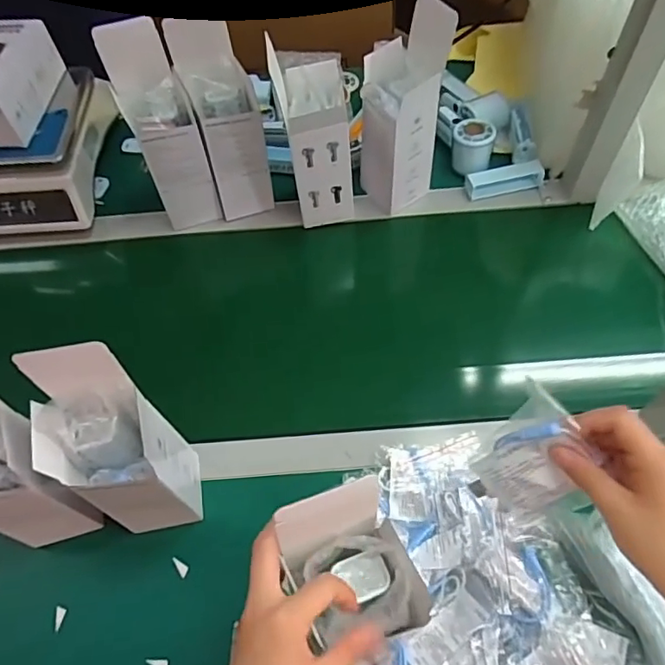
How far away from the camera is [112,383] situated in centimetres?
42.8

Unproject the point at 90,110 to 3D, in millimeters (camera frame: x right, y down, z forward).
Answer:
(-336, -308, 760)

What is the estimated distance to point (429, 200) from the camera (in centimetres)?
76.5

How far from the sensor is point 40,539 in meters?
0.544

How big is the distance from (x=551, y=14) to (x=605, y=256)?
1.036 ft

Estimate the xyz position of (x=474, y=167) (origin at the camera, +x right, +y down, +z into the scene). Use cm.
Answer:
(19.4, -22.6, 75.1)

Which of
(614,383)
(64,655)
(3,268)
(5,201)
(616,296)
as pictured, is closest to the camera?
(64,655)

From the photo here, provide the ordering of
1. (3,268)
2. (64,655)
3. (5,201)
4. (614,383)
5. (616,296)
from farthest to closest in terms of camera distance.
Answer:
(616,296)
(3,268)
(5,201)
(614,383)
(64,655)

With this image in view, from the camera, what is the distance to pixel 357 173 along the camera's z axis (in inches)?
29.97

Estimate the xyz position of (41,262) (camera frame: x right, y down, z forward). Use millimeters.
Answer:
(-433, -103, 815)

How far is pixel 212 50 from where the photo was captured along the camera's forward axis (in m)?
0.627

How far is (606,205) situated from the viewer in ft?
2.324

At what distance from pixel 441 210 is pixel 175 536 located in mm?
528

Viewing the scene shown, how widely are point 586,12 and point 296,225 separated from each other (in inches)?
16.83

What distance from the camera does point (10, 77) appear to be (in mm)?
658

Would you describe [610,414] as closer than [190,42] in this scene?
Yes

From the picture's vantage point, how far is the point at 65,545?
0.560 meters

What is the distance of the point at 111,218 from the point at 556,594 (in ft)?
2.316

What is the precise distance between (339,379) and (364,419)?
0.430 feet

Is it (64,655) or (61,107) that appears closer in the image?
(64,655)

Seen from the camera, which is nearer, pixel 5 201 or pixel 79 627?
pixel 79 627

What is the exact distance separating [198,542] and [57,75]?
645mm

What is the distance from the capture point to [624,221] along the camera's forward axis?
0.711 metres
